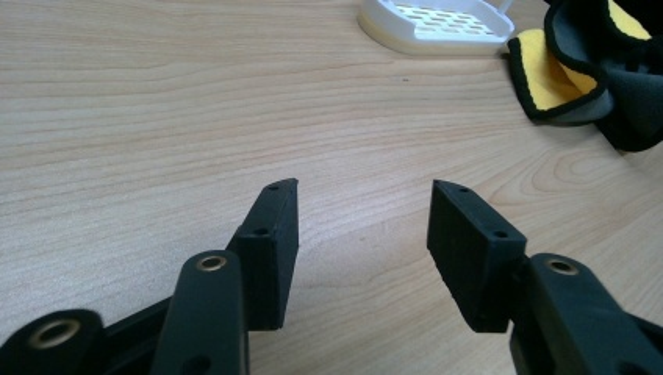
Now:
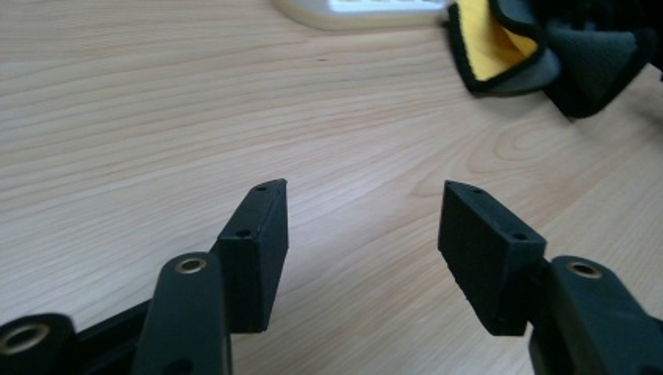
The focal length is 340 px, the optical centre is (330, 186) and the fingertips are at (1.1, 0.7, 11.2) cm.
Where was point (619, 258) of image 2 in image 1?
out of view
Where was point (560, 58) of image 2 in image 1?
[613, 96]
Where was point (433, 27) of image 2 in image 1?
[495, 58]
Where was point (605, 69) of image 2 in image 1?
[659, 109]
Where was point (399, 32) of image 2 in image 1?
[468, 60]
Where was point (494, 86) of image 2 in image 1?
[554, 116]
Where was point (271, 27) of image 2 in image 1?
[362, 47]
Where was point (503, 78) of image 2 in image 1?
[563, 109]
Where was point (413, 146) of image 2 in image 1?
[486, 161]
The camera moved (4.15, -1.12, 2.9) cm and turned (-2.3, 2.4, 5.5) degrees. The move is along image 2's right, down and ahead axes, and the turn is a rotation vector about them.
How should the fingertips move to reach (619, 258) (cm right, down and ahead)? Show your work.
Same point in image 1: out of view, so can't triangulate
Depth ~ 18.5 cm
Right of the camera ~ 16.0 cm
Down from the camera ~ 4.0 cm
Offset = (right, down, depth) - fingertips = (16.0, 4.0, 18.5) - (1.1, 0.7, 11.2) = (14.9, 3.3, 7.3) cm
Would the fingertips close on that exact spot? no
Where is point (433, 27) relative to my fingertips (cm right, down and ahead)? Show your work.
Same point in image 1: (495, 58)
Lens distortion: small
With the camera's turn undone = (495, 58) rotated by (2.3, -2.4, -5.5) degrees = (467, 30)
Shift in x = 467 - 433 = 34 px
Pixels from centre = 467 - 330 = 137 px
Depth = (focal length * move right - pixels from centre * move ahead) / shift = (340 * 4.15 - 137 * 2.9) / 34 = (1411 - 397.3) / 34 = 1013.7 / 34 = 29.8 cm
Right of the camera ~ 9.2 cm
Down from the camera ~ -14.1 cm
Offset = (right, down, depth) - fingertips = (9.2, -14.1, 29.8) - (1.1, 0.7, 11.2) = (8.1, -14.8, 18.6) cm
Would the fingertips close on that exact spot? no
